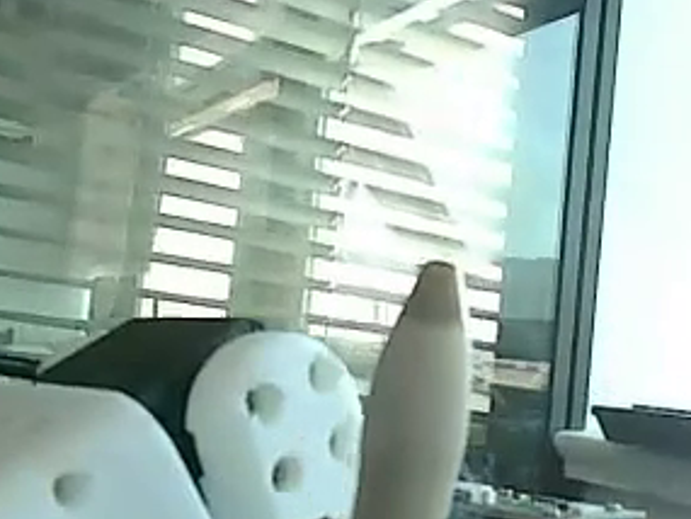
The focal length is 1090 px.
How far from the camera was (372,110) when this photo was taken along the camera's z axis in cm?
81.0

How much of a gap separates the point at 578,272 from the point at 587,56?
0.167 metres

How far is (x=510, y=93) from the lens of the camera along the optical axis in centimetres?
87.1

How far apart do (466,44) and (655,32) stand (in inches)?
6.19

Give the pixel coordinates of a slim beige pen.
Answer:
[413,386]

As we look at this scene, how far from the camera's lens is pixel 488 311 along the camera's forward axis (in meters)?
0.853

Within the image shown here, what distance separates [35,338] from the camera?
69.4cm

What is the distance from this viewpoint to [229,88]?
2.487 ft

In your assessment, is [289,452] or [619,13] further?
[619,13]

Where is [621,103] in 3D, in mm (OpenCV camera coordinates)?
(216, -123, 850)

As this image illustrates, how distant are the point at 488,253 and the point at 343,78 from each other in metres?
0.179

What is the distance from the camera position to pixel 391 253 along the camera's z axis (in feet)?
2.678

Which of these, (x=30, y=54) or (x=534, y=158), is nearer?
(x=30, y=54)

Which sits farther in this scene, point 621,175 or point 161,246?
point 621,175

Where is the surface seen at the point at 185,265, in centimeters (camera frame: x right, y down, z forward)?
(-10.5, 0.5, 74.0)

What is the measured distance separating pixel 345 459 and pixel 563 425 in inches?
26.64

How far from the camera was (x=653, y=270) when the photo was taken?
86.1cm

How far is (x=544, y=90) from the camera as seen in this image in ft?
2.819
